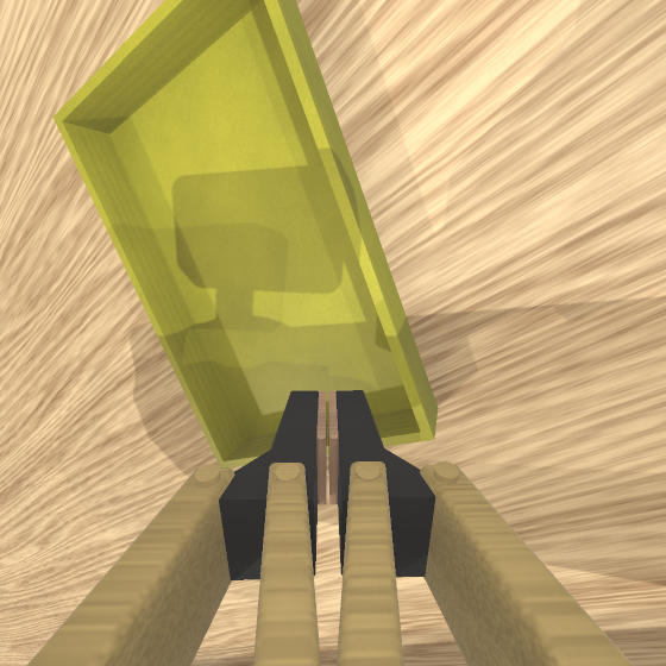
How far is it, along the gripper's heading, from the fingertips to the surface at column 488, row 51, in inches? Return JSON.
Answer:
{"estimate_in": 0.9}
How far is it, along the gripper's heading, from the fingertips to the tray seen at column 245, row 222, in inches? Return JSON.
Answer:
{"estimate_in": 1.8}
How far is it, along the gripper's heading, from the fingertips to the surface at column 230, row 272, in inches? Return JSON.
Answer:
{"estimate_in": 1.9}
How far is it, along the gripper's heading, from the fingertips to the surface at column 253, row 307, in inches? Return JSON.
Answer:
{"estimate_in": 1.7}
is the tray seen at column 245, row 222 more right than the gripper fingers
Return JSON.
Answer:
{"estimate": false}
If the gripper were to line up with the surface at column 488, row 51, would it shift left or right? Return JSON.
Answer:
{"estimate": "right"}
